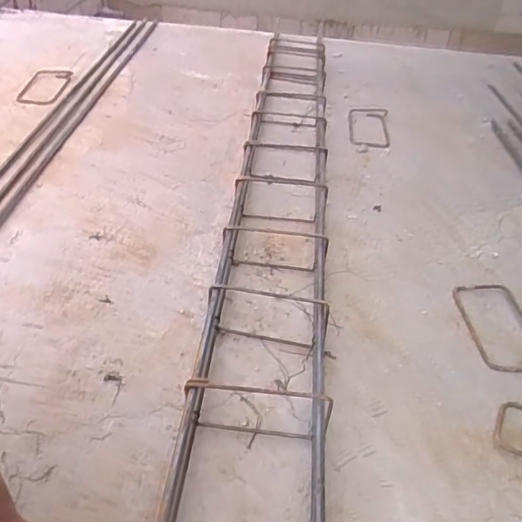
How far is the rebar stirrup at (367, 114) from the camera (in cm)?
119.1
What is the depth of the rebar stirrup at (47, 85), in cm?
122.9
